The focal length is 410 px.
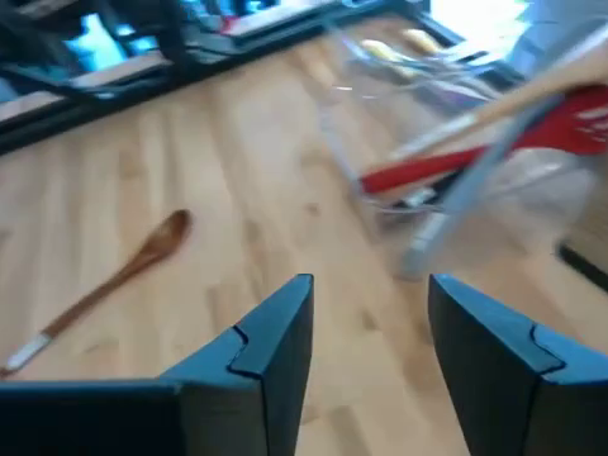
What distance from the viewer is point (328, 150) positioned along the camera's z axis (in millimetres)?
493

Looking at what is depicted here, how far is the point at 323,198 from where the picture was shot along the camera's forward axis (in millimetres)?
443

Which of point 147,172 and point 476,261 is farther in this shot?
point 147,172

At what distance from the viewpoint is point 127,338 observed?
39.0 centimetres

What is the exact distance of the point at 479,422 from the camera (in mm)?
77

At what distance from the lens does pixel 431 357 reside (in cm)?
30.6

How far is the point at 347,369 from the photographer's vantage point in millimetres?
318

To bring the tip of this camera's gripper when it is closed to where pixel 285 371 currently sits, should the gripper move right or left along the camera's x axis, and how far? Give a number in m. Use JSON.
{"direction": "left", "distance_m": 0.023}

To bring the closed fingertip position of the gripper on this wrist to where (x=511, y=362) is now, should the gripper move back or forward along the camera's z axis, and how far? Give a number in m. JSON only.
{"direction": "back", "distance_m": 0.043}

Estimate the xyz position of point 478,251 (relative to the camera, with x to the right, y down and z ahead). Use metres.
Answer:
(0.155, 0.021, 0.353)

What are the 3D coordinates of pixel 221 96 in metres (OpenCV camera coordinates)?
(-0.123, -0.198, 0.633)

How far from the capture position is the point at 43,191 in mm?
581

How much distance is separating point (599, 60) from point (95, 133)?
2.129 ft

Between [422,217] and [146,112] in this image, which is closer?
[422,217]

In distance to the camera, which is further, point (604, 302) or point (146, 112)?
point (146, 112)

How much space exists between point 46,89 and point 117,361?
18.13 inches

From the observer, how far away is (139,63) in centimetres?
73.2

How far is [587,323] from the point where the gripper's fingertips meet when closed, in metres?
0.27

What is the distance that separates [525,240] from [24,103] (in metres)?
0.81

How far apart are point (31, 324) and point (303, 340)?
0.44 metres

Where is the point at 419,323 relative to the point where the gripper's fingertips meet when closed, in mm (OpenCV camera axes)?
(73, 59, 217)

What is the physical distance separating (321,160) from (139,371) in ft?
0.93

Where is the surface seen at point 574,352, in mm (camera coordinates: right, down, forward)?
(43, 20, 62)

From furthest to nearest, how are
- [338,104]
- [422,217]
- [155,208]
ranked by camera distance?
[338,104], [155,208], [422,217]

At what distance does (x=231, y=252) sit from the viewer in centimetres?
42.7

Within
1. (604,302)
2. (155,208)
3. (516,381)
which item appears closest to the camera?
(516,381)

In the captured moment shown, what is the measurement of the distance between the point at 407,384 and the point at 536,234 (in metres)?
0.18
